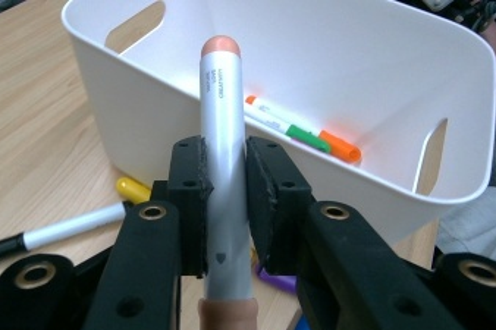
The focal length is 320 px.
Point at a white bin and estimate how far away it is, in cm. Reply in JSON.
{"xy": [137, 94], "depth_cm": 18.9}
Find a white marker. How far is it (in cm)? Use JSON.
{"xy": [222, 147], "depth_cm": 11.1}
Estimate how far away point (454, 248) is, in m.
0.349
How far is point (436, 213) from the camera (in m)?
0.143
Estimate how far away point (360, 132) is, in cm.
31.6
